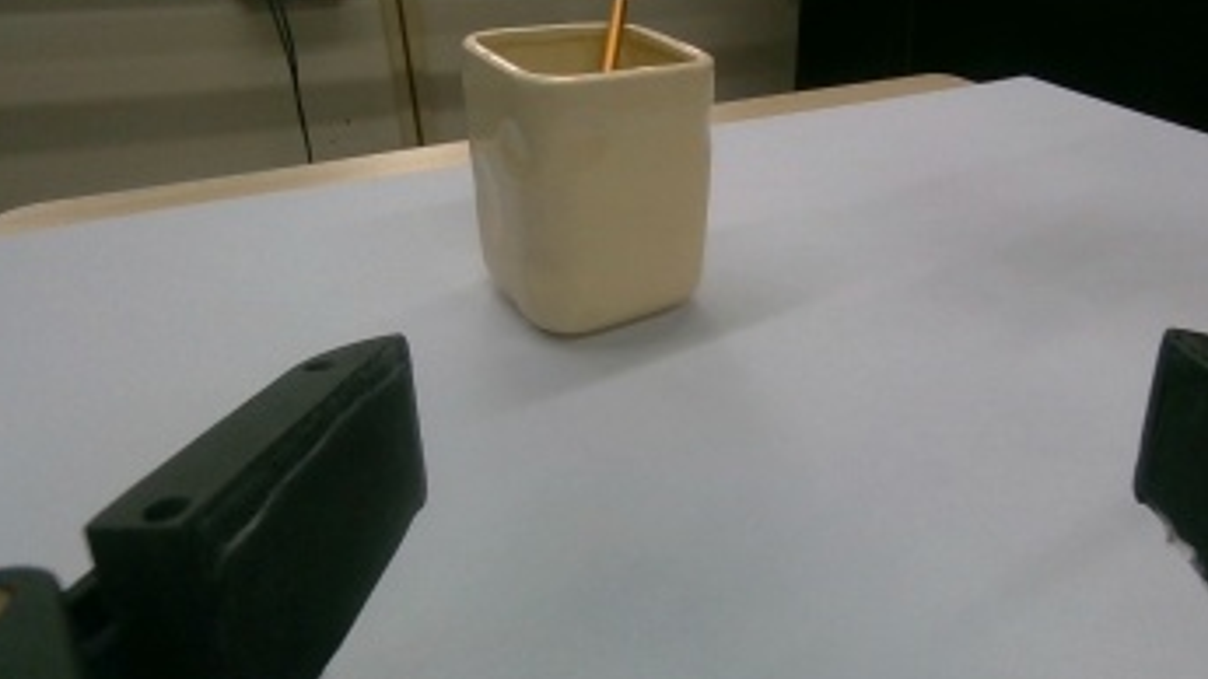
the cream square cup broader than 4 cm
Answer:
Yes.
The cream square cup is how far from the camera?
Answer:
27.7 cm.
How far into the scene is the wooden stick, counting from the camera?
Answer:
33.0 cm.
